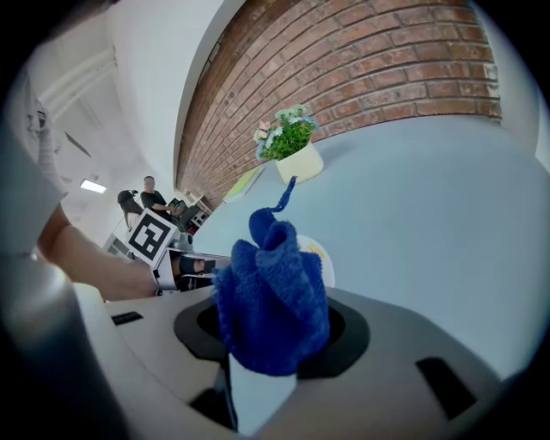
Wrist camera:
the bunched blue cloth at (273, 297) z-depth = 66 mm.
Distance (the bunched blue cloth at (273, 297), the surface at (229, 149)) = 1076 mm.
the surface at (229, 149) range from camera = 910 mm.
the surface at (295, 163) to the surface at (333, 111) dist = 335 mm.
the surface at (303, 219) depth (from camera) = 240 mm.
